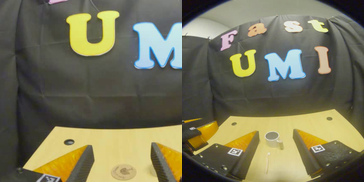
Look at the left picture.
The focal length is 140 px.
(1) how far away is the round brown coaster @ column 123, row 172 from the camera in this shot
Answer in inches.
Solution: I'd estimate 16.7 inches.
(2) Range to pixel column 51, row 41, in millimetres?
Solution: Depth: 774 millimetres.
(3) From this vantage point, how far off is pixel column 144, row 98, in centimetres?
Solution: Estimated at 74.3 centimetres.
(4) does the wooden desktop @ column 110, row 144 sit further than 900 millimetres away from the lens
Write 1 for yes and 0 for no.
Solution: 0
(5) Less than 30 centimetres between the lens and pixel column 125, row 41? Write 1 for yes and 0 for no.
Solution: 0
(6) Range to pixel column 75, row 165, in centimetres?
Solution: That's 10.2 centimetres.
